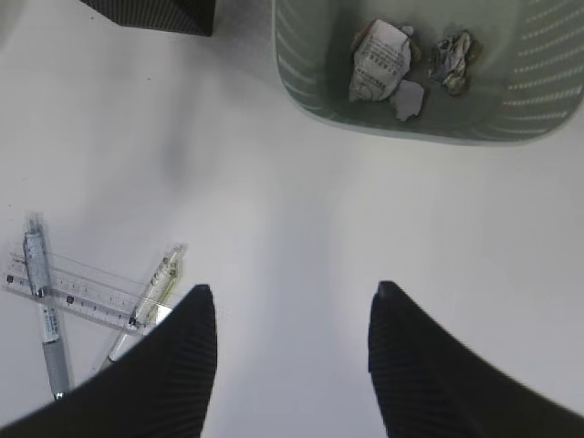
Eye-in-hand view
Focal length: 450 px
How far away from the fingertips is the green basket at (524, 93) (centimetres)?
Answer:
~22.1 cm
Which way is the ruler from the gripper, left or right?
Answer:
left
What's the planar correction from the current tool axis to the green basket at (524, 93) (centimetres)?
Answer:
14.3 cm right, 2.1 cm up
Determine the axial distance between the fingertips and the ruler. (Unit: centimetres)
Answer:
~18.2 cm
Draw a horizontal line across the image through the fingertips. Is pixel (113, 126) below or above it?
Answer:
above
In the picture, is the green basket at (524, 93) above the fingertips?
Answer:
yes
